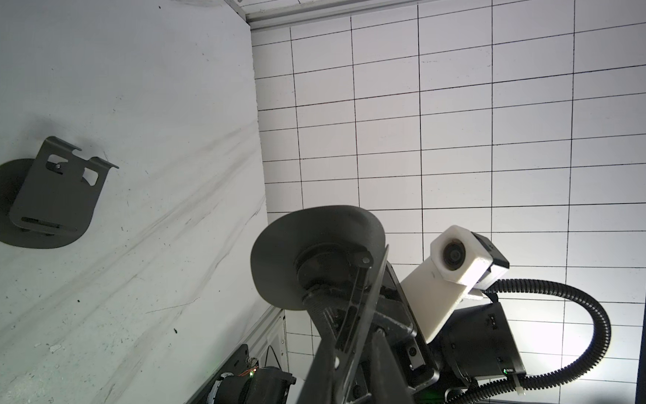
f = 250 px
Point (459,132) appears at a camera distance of 59.3 cm.
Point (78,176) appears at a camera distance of 29.0 cm.
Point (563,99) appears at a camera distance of 52.9 cm.
